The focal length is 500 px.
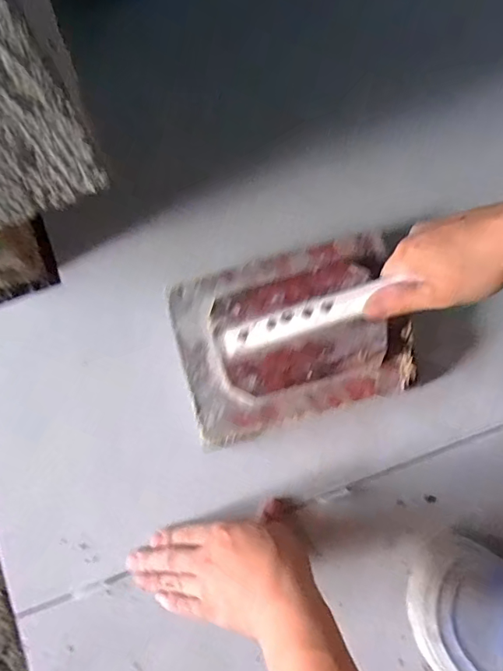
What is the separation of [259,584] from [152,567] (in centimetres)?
12.9

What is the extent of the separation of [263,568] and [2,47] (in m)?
0.362

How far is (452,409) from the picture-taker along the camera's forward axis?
1.638 feet

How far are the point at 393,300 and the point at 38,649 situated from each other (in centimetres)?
44.7

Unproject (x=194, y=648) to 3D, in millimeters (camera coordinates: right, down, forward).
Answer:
(-53, 288, 458)

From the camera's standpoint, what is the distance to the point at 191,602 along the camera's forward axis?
0.428m

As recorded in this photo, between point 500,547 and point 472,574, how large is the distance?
56mm

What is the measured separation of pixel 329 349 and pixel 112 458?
23.5 centimetres

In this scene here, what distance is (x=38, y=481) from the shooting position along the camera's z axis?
47.8 centimetres

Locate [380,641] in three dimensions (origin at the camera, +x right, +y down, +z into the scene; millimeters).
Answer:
(120, 284, 461)

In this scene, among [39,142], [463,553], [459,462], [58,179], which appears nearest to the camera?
[39,142]

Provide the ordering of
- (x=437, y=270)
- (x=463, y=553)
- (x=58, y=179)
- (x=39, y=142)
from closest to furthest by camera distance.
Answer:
1. (x=39, y=142)
2. (x=58, y=179)
3. (x=437, y=270)
4. (x=463, y=553)

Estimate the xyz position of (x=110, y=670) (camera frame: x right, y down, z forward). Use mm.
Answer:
(-128, 304, 451)

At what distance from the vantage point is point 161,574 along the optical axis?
45.0 centimetres

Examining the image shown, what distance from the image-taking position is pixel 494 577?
0.432 metres

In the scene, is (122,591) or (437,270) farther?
(122,591)

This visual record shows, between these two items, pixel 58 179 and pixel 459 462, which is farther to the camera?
pixel 459 462

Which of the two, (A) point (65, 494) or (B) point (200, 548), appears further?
(A) point (65, 494)

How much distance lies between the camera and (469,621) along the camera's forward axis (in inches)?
16.63

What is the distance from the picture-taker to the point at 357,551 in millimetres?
470

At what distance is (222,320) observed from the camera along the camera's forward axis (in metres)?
0.455

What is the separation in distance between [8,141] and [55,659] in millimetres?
442

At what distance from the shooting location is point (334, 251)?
0.488m
